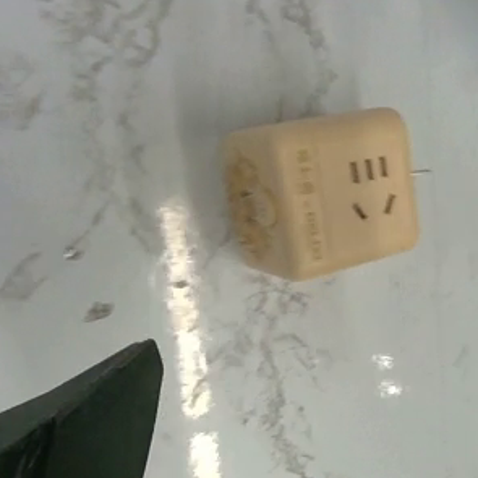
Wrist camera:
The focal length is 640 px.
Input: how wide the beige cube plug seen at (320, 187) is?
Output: Somewhere near 7.4 cm.
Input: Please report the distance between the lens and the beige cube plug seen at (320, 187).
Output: 22.4 cm from the camera.
